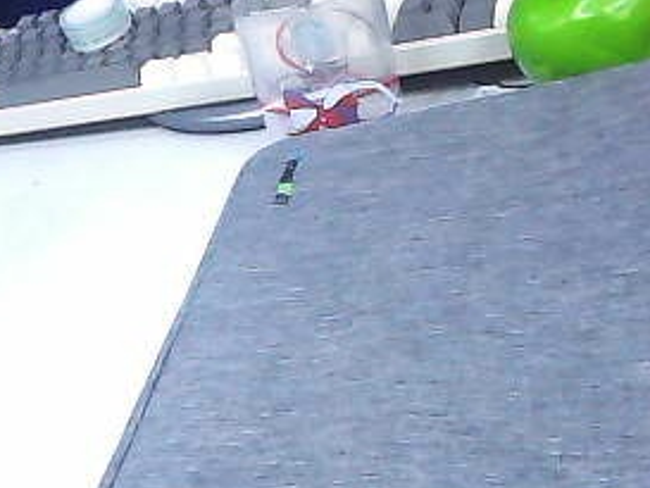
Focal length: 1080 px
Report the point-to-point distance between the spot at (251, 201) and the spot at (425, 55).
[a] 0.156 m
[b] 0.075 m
a
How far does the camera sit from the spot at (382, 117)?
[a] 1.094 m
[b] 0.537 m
b
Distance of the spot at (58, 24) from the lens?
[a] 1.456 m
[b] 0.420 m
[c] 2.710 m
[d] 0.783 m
d
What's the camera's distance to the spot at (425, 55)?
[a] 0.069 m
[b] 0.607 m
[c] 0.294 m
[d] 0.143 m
b
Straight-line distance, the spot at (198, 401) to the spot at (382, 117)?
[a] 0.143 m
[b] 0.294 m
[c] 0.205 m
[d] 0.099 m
c
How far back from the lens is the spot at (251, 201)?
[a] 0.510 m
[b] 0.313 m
a
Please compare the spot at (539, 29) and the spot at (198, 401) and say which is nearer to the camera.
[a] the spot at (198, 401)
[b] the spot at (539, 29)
a
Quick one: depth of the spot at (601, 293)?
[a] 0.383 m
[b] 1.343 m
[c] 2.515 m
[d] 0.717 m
a
